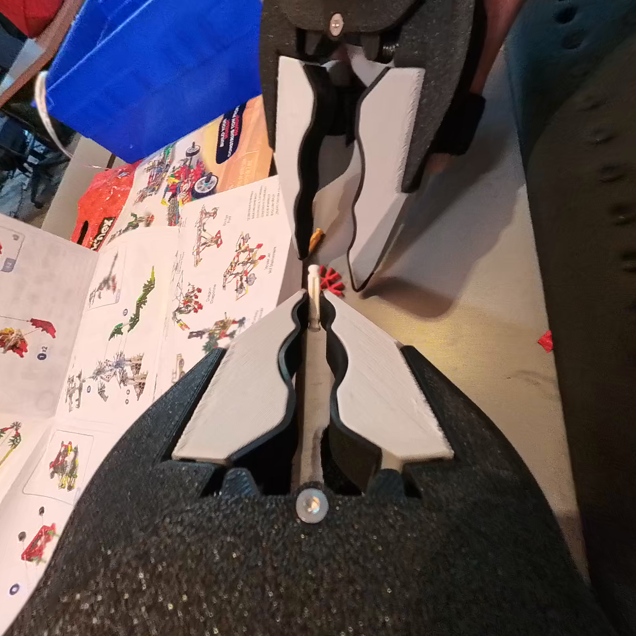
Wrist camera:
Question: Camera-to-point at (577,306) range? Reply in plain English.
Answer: The picture puts the point at (577,306) at a depth of 11.9 centimetres.

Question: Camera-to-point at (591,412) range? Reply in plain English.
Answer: The picture puts the point at (591,412) at a depth of 10.7 centimetres.

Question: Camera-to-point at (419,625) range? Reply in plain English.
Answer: The picture puts the point at (419,625) at a depth of 3.8 centimetres.

